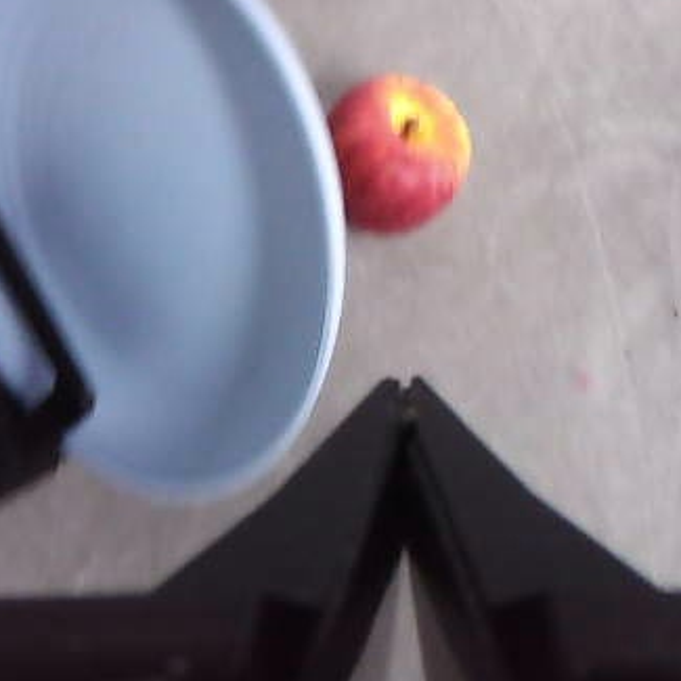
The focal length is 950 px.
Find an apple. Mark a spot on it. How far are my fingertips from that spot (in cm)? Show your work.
Where the fingertips would meet: at (408, 446), depth ~ 12.3 cm
Apple: at (397, 130), depth ~ 44.2 cm
Forward = object depth - fingertip depth = 44.2 - 12.3 = 31.9 cm
Right of the fingertips ~ -0.3 cm
Down from the fingertips ~ -7.0 cm
Straight-line distance = sqrt(forward**2 + right**2 + down**2) = sqrt(31.9**2 + (-0.3)**2 + (-7.0)**2) = 32.7 cm
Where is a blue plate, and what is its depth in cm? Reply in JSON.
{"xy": [122, 95], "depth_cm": 33.4}
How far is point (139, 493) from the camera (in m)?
0.391
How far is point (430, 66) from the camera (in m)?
0.552
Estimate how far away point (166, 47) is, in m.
0.317
